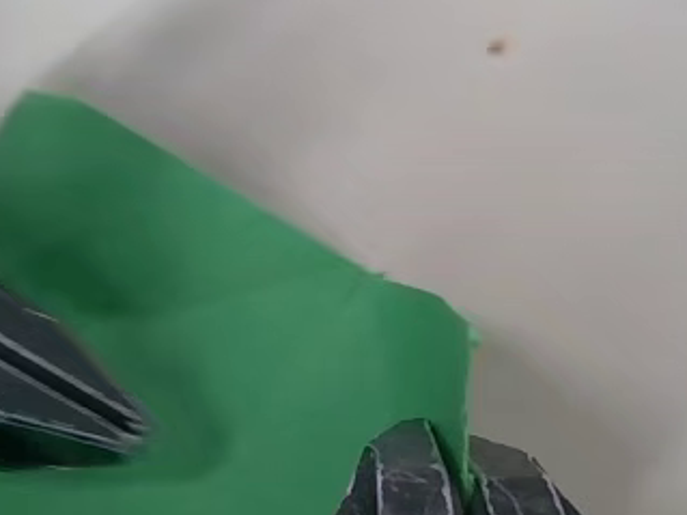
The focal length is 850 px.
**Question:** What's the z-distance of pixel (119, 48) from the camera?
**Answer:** Roughly 204mm from the viewpoint.

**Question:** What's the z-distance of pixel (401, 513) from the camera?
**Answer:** Roughly 70mm from the viewpoint.

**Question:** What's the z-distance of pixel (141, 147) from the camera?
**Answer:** Roughly 170mm from the viewpoint.

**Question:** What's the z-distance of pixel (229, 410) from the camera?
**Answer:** Roughly 118mm from the viewpoint.

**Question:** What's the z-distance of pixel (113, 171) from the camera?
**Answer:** Roughly 166mm from the viewpoint.

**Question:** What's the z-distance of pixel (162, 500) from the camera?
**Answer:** Roughly 114mm from the viewpoint.

